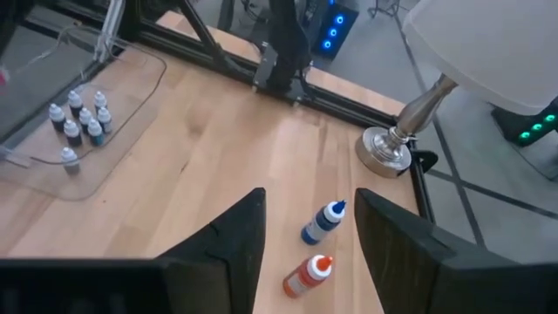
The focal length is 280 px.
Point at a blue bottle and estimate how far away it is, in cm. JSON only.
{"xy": [324, 221], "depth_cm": 42.0}
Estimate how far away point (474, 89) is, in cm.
38.9
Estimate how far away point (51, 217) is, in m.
0.370
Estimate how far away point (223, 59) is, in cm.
65.3
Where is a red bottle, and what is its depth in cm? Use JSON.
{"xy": [309, 274], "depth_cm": 35.1}
